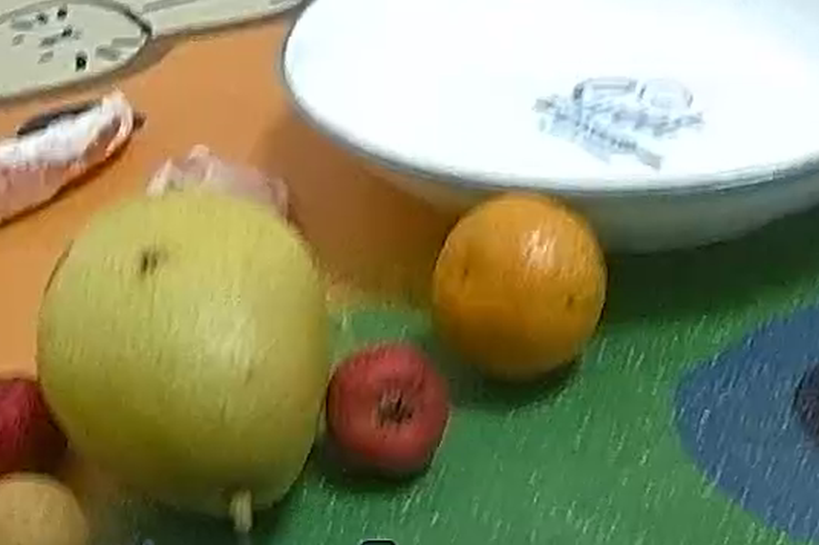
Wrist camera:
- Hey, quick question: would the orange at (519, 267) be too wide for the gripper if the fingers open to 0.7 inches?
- Yes.
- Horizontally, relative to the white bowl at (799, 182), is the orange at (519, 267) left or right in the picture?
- Left.
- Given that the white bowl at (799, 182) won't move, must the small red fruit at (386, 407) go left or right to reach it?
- Right.
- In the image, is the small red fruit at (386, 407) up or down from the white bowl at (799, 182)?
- Down.
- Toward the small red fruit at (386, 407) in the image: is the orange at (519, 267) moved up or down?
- Down.
